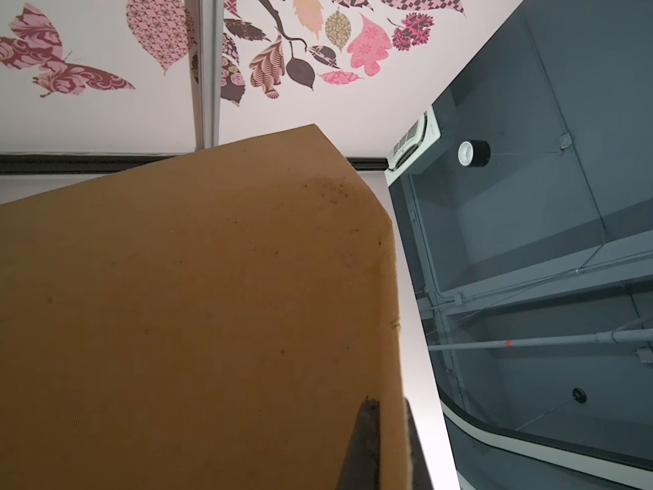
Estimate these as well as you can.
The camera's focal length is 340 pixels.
Give me the depth of pixel (550,132). Use cm. Digits only.
239.5
Tell me how far it is between pixel (223,84) and pixel (89,140). Use cm. Digits only.
32.1
Distance to pixel (223,84) exceeds distance to pixel (139,47) by how much? Use cm. Digits only.
9.5
From where this photo was taken, how far away is pixel (89,140)? Use cm. Digits only.
78.3
Work out how much farther pixel (591,80) lies from the camera than pixel (44,51) does. Use cm. Digits only.
149.3
distance pixel (83,120) and pixel (44,51)
Use cm. Digits only.
16.9
What's the z-distance of pixel (83,120) from the camera? Use cm. Digits only.
72.9
